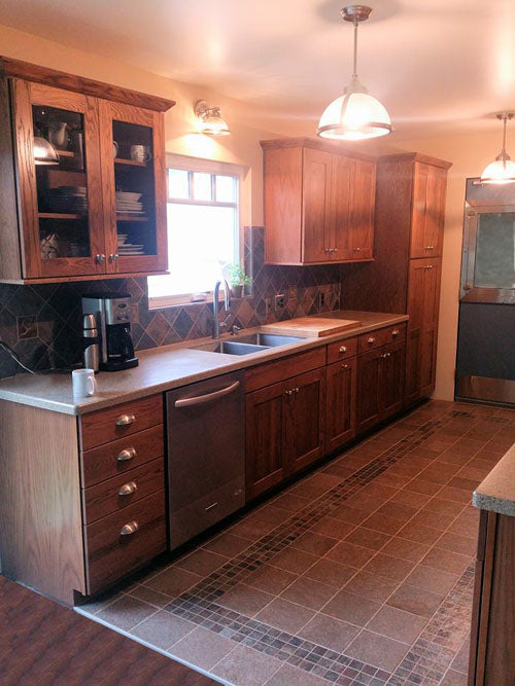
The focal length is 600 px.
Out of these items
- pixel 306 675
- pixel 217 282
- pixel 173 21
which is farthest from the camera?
pixel 217 282

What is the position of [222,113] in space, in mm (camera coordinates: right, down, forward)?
(-225, -1496, 3914)

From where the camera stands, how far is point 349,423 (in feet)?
14.2

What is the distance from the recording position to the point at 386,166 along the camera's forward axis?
5.01m

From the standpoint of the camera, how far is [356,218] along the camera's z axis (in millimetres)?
4844

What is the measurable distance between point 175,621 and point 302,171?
9.68 ft

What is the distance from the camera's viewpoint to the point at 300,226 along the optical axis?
422 centimetres

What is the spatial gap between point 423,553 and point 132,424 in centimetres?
157

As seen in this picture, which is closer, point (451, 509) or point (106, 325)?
point (106, 325)

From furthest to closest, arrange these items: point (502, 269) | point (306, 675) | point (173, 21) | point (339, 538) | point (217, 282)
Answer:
point (502, 269) > point (217, 282) > point (339, 538) > point (173, 21) > point (306, 675)

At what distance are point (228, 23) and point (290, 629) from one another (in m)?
2.55

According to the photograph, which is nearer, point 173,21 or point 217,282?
point 173,21

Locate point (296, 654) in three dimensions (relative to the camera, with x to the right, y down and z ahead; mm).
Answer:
(144, 1160, 2234)

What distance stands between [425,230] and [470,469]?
2161 mm

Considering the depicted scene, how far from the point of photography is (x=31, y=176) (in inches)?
96.3

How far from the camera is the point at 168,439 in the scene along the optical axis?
273 cm

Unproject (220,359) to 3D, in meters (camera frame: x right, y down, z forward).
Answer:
(-0.20, 0.09, 3.21)

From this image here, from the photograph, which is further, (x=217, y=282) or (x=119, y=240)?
(x=217, y=282)

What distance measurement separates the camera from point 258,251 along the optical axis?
14.3 ft

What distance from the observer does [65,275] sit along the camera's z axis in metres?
2.62

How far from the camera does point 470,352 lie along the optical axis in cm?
563

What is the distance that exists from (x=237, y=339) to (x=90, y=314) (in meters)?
1.33

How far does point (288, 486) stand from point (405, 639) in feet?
4.86
